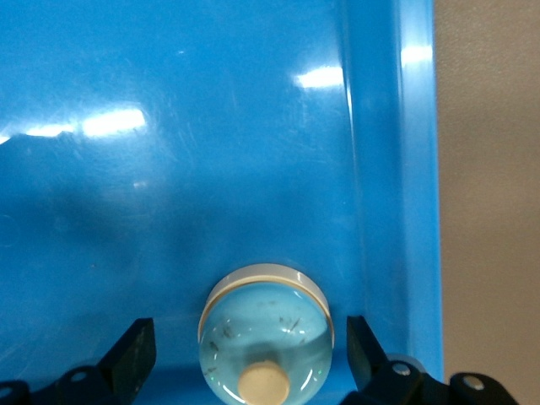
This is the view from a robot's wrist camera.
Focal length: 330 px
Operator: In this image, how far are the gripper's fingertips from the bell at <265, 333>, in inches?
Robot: 1.4 in, roughly.
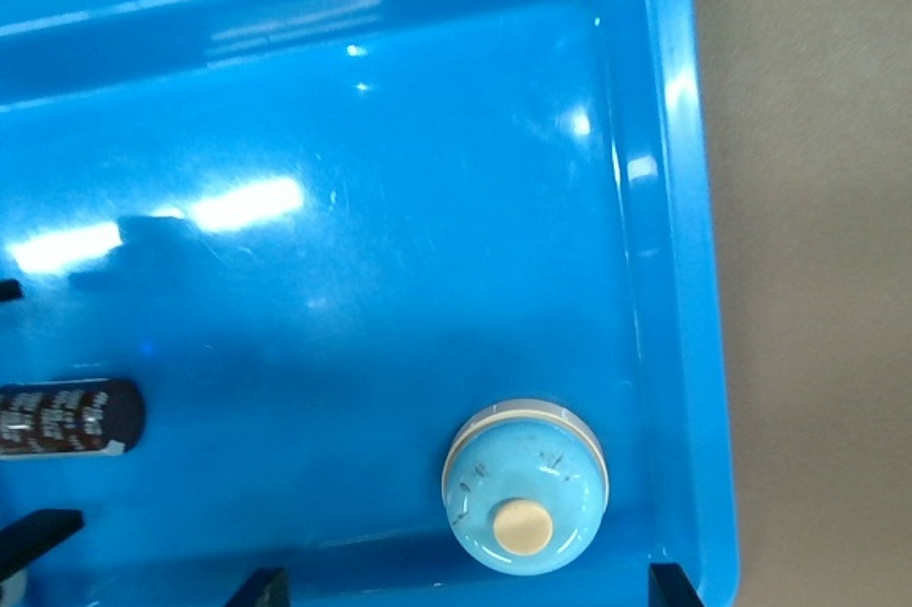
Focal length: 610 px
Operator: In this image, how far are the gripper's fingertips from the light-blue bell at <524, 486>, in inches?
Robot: 1.9 in, roughly.
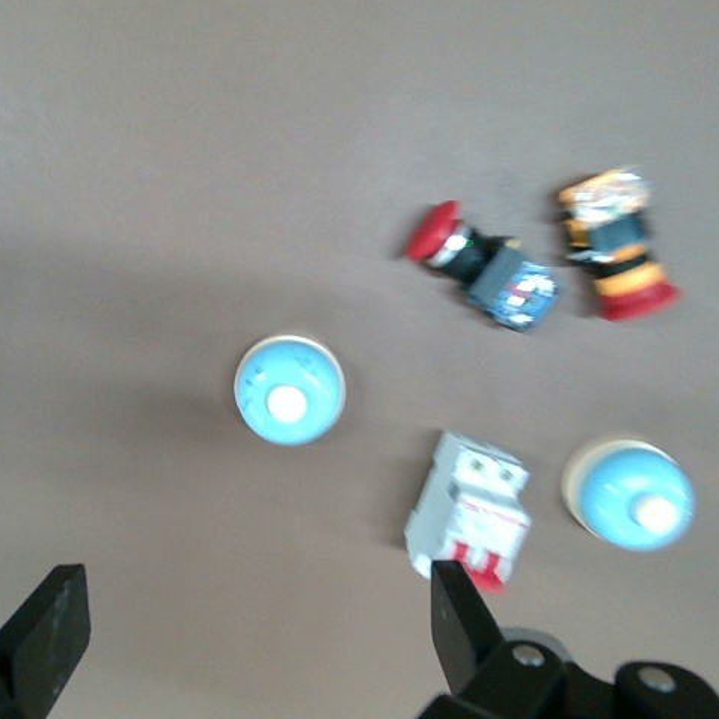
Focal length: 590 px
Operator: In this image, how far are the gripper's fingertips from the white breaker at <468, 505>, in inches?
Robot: 6.4 in, roughly.
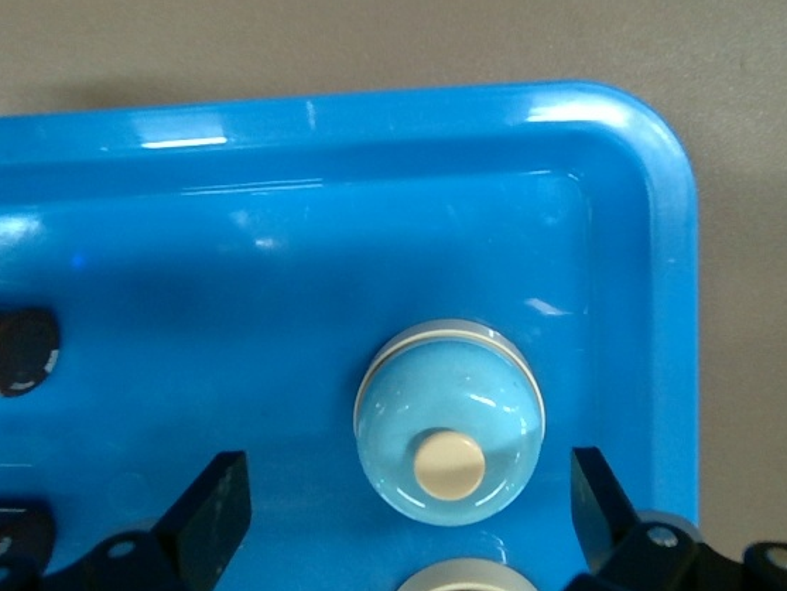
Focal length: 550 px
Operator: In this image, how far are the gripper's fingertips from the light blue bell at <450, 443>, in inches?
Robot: 0.7 in, roughly.
